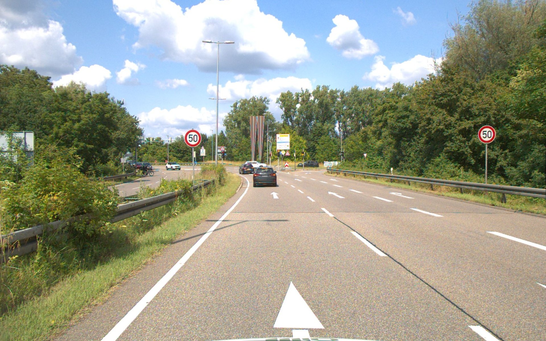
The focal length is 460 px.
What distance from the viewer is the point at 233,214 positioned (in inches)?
586

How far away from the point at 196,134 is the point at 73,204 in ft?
46.4

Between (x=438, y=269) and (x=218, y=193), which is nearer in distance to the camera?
(x=438, y=269)

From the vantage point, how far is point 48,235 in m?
5.93

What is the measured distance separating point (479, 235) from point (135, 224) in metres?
7.74

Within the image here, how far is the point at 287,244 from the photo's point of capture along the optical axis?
9.05 metres

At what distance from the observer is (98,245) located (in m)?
7.19

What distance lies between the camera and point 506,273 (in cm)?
671

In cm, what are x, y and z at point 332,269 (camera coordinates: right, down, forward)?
(84, 146, 694)

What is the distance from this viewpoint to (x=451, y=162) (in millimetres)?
32289

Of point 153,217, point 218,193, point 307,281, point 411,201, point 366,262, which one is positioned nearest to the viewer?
point 307,281

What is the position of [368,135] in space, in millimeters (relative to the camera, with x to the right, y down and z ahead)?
(13391, -4506, 67266)

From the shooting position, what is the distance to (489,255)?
26.6 feet

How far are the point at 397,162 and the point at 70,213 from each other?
40.4 m

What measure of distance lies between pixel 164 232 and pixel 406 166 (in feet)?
108

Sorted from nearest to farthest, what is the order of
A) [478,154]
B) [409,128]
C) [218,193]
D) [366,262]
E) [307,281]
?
[307,281] → [366,262] → [218,193] → [478,154] → [409,128]

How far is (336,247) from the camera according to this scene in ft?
28.9

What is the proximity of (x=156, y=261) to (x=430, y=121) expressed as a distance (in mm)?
29637

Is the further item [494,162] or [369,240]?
[494,162]

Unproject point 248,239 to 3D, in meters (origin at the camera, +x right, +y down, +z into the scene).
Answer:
(-0.61, 1.45, 9.78)

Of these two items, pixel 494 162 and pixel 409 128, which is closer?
pixel 494 162

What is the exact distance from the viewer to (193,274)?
21.3ft

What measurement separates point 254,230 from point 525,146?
65.4 feet
